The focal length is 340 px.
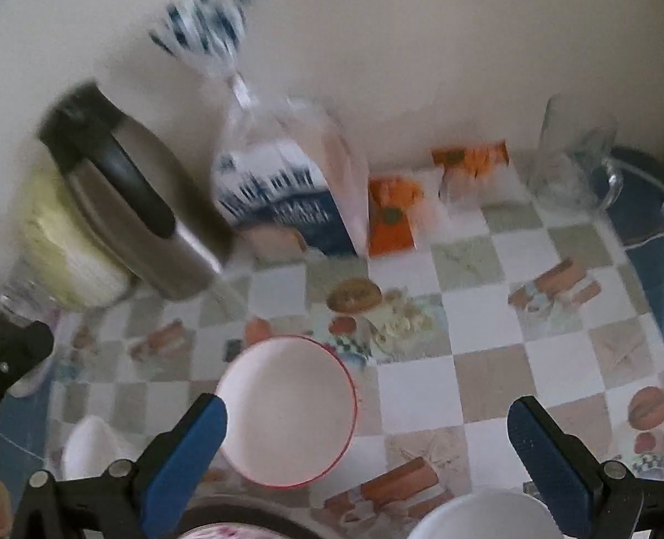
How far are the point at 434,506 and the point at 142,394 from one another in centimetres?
33.5

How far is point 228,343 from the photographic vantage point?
34.2 cm

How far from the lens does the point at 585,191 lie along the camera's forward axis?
0.30 metres

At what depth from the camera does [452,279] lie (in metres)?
0.31

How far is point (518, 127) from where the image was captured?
13.45 inches

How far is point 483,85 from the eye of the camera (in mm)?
306

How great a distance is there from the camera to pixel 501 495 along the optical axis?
6.30 inches

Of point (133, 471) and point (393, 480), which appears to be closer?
point (133, 471)

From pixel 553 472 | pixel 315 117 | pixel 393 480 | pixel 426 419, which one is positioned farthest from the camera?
pixel 315 117

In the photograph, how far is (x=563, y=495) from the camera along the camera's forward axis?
0.179ft

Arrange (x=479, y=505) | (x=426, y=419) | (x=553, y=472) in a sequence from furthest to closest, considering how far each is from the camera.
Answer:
(x=426, y=419), (x=479, y=505), (x=553, y=472)

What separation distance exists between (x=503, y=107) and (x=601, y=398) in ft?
1.07

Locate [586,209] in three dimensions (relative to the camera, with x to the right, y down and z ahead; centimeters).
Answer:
(29.7, -7.9, 31.3)

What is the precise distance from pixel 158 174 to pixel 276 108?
0.450 ft

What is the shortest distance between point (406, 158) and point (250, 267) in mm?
230

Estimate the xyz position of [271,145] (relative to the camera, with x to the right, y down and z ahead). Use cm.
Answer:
(-5.1, -10.1, 26.0)

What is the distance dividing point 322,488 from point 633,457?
0.28 meters

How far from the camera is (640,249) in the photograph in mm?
263

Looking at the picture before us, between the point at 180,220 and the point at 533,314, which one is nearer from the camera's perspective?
the point at 533,314

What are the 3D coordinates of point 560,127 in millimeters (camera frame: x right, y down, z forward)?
(244, -164, 286)

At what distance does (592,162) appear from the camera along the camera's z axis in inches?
10.16

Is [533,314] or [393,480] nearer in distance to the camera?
[393,480]
